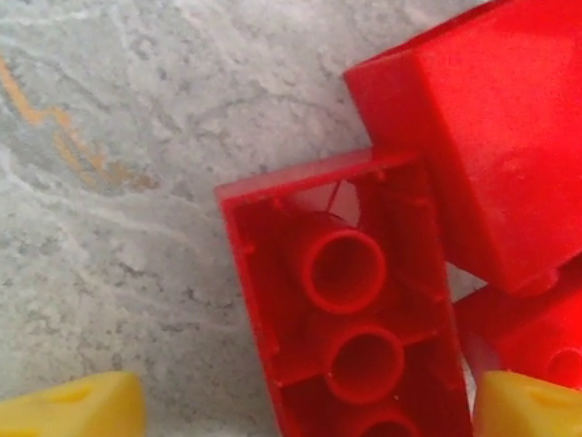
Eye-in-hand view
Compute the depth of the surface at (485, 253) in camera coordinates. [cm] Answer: Maybe 7.8cm.
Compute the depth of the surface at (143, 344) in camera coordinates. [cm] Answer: Maybe 9.8cm.
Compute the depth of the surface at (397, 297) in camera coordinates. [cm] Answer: Maybe 9.1cm.
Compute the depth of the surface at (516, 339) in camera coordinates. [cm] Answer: Maybe 9.3cm.
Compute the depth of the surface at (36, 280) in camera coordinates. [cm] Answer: Maybe 9.2cm.
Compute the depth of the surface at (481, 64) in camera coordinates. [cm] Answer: Maybe 6.9cm.
